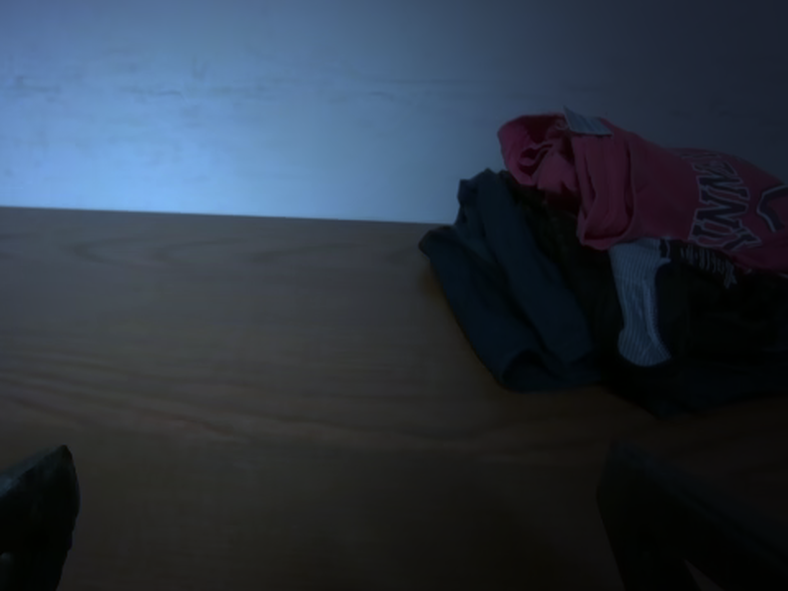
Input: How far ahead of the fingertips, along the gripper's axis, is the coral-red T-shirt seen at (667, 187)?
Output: 0.316 metres along the approach axis.
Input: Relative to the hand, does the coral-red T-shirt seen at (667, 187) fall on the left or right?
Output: right
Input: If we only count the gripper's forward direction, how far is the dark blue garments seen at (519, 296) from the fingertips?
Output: Looks like 0.279 metres.
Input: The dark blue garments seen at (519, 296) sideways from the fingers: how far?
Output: Looks like 0.133 metres to the right.
